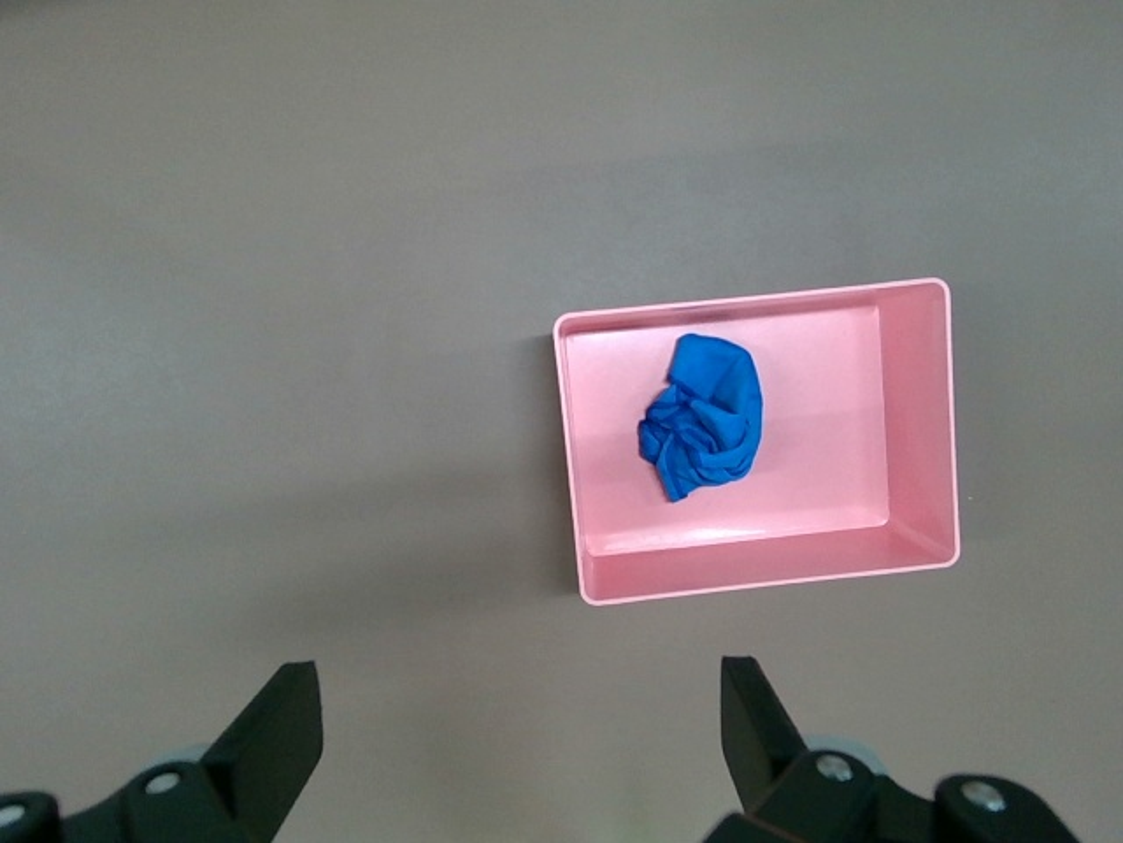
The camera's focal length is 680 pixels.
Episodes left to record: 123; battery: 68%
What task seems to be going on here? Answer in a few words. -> Moving a cloth into or out of a tray.
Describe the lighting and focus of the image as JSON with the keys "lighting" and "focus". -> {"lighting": "soft and even, with faint shadows", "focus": "mostly sharp"}
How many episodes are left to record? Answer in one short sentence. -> There are 123 episodes left to record.
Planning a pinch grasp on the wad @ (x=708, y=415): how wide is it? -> ~99 millimetres
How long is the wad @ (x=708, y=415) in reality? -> ~151 millimetres
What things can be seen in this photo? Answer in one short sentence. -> A pink tray, a crumpled blue cloth, a plain grey surface and two black gripper fingers are in view.
